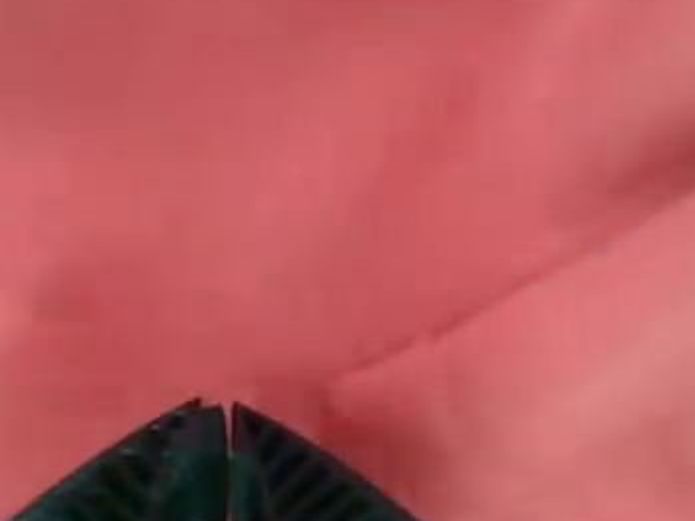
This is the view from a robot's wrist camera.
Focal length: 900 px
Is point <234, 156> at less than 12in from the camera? yes
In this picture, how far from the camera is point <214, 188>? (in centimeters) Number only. 13.1
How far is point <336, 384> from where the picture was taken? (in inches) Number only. 5.6
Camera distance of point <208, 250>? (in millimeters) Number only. 134
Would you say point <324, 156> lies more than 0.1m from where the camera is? yes
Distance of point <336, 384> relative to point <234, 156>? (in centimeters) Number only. 3.9
